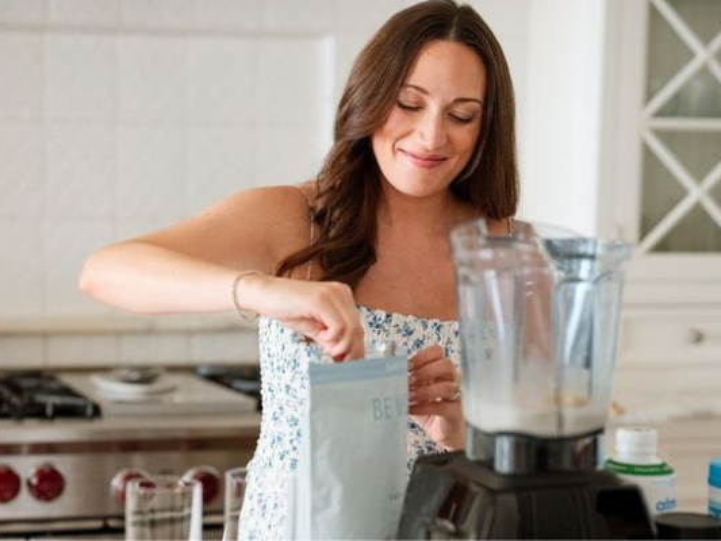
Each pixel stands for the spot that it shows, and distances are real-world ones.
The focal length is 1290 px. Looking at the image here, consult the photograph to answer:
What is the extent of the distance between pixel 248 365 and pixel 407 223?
1.35 metres

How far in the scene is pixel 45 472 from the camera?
7.44ft

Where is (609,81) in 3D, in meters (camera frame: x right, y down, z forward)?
(0.51, -0.38, 2.67)

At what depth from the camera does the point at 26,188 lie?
113 inches

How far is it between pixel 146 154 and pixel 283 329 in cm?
146

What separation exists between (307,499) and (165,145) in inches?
79.5

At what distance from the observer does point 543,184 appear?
293cm

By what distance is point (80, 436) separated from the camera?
2.30m

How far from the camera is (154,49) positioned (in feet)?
9.60

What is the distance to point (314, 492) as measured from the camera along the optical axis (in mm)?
1031

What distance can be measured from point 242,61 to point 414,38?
5.13ft

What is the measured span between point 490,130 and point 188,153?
5.07 feet

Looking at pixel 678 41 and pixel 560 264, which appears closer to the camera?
pixel 560 264

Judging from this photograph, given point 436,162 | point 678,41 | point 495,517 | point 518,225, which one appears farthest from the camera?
point 678,41

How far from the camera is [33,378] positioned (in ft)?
8.92

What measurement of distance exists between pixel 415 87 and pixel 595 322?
21.4 inches

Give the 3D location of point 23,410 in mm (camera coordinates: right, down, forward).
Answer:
(-623, 259, 2351)

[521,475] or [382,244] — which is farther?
[382,244]

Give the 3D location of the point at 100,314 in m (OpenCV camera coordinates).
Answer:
(-0.60, 0.10, 2.92)

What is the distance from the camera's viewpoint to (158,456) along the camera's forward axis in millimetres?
2347

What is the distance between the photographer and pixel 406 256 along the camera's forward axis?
1.68 metres

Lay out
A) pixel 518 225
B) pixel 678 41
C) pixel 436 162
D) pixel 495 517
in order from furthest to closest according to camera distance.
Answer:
pixel 678 41 → pixel 436 162 → pixel 518 225 → pixel 495 517

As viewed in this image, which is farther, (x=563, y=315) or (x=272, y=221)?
(x=272, y=221)
